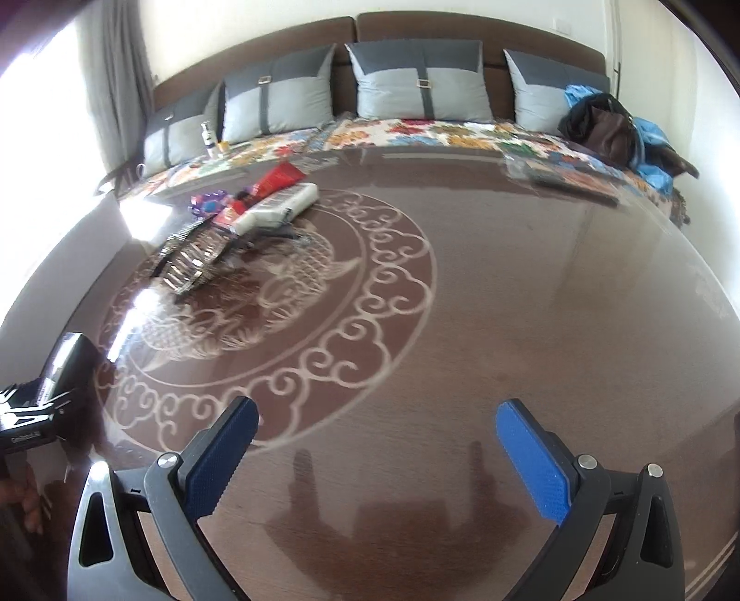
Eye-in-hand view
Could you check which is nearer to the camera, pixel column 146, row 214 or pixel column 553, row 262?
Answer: Pixel column 553, row 262.
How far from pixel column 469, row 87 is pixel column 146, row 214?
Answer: 1208 mm.
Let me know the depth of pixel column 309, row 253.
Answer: 242 mm.
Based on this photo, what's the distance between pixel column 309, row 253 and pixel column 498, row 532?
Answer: 243 mm.
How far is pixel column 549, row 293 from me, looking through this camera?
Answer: 188 mm.
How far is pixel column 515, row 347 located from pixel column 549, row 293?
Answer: 65 mm.
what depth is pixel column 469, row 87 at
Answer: 841 mm.
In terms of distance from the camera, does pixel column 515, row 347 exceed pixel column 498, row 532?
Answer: Yes.
